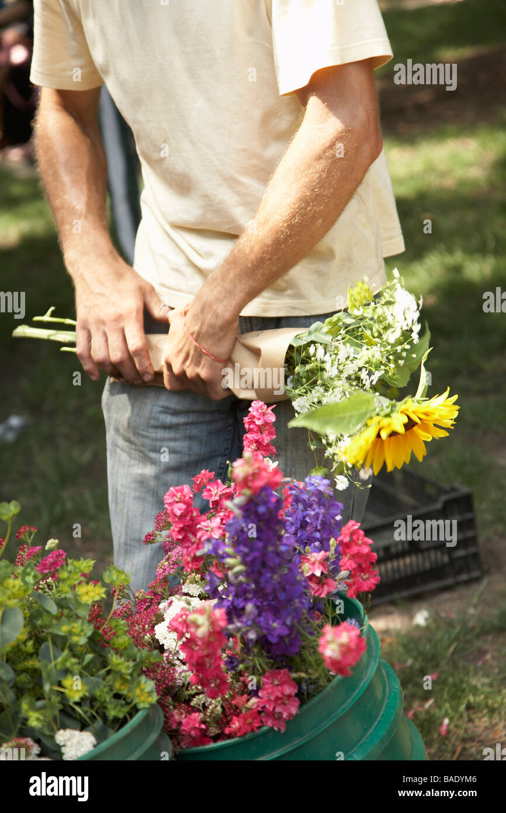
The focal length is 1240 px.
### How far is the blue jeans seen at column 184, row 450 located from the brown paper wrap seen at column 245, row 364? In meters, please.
0.181

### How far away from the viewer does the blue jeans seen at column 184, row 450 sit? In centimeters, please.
166.1

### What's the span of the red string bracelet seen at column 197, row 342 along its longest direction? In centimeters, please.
8.0

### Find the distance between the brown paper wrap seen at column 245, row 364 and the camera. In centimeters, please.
154.4

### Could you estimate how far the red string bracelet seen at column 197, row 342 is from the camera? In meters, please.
1.543

